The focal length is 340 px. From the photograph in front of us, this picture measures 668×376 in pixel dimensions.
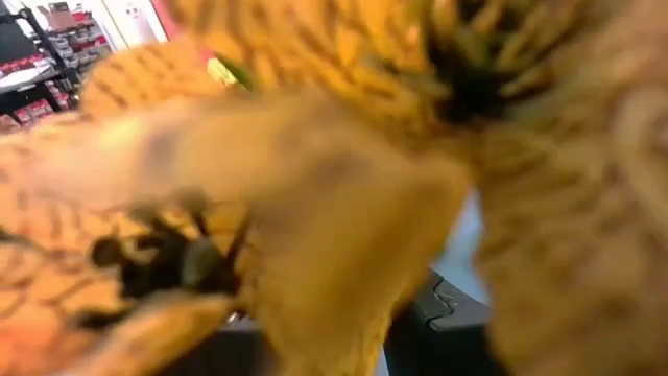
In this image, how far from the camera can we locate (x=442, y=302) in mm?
65

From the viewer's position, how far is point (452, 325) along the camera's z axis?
5.4 cm

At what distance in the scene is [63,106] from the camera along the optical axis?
2656 millimetres

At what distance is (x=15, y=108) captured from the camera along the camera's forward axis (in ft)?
7.705

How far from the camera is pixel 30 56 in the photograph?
2.392 m

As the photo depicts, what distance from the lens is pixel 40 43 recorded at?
2406 mm

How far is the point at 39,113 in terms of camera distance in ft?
9.530

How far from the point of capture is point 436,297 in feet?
0.220

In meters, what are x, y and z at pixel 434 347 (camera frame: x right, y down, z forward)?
(0.015, 0.025, 0.053)

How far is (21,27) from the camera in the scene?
7.577 feet
